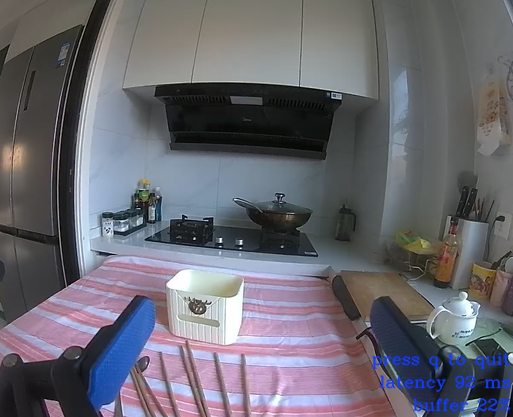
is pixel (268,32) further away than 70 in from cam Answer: no
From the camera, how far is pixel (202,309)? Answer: roughly 20.1 in
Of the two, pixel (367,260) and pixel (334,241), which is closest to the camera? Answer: pixel (367,260)
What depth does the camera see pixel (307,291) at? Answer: roughly 32.5 in
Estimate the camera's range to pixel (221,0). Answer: roughly 40.9 in
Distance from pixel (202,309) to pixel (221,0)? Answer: roughly 55.4 in
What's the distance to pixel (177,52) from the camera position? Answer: roughly 42.6 in
